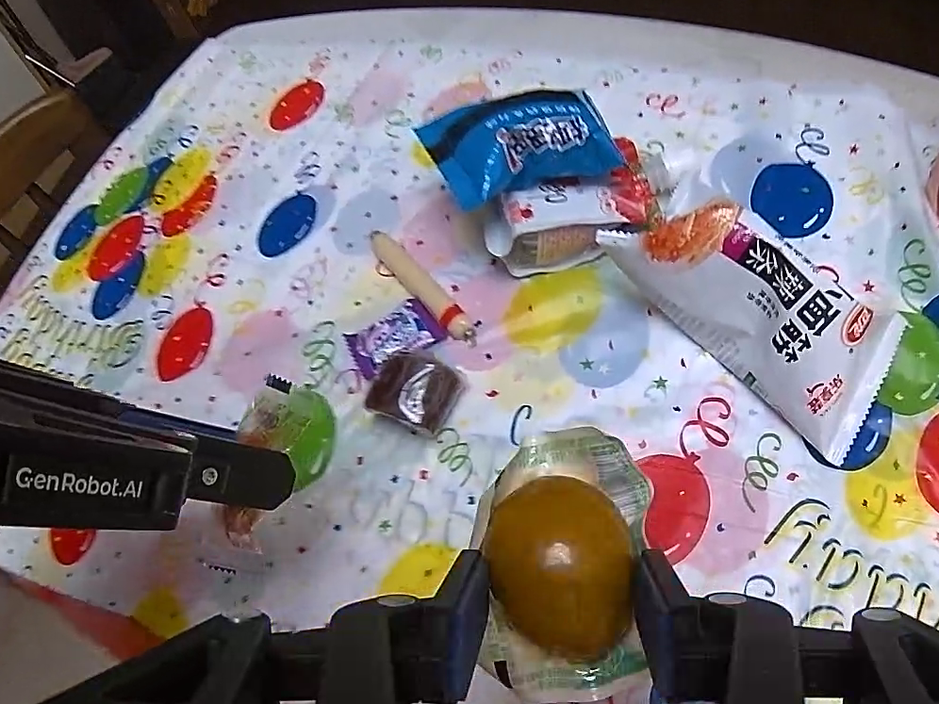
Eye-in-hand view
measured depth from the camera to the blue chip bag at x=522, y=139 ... 28.9 cm
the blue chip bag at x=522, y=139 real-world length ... 7.7 cm
